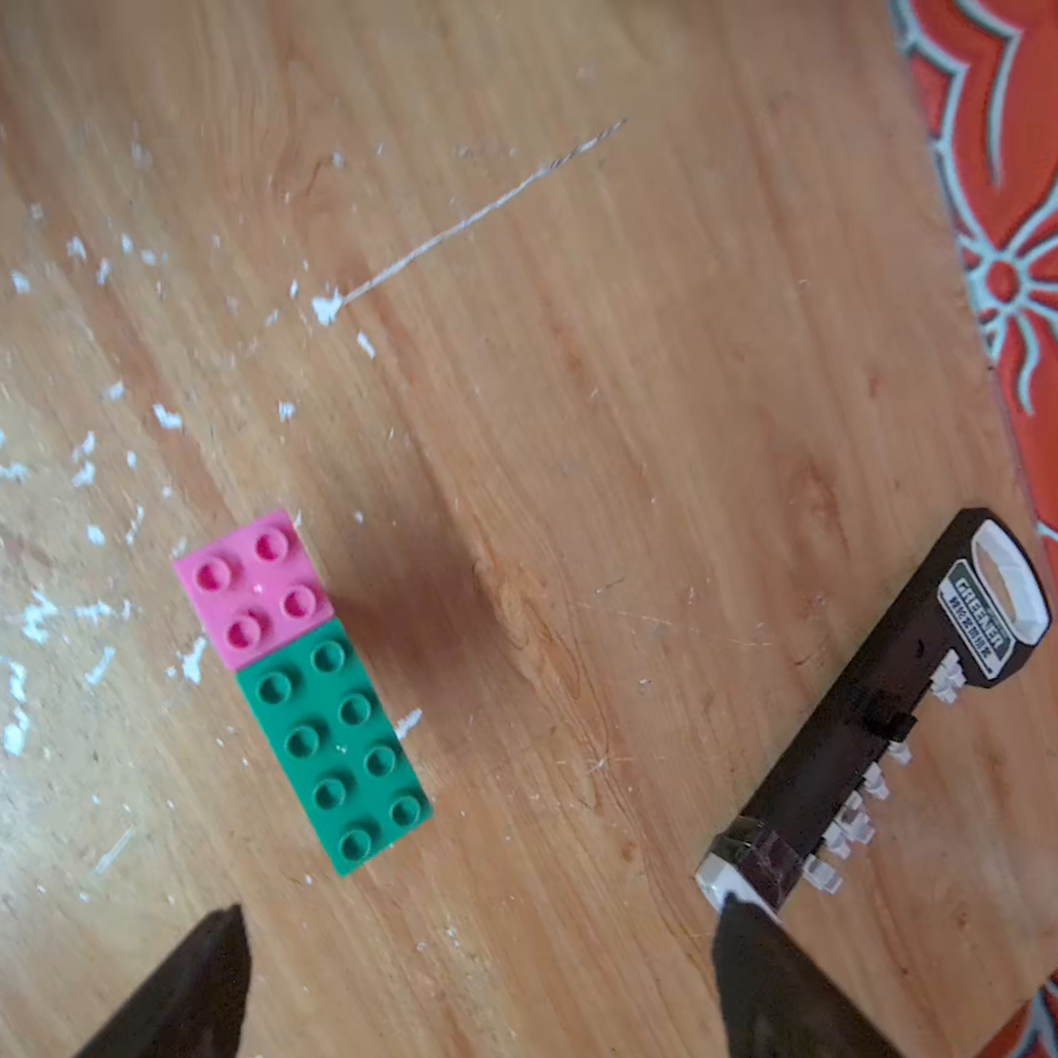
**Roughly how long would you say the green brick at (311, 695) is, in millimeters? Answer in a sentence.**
Based on the photo, the length of the green brick at (311, 695) is estimated at 62 millimetres.

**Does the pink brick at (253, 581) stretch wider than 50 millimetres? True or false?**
False

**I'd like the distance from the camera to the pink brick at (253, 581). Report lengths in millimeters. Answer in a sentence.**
The distance from the camera to the pink brick at (253, 581) is 178 millimetres.

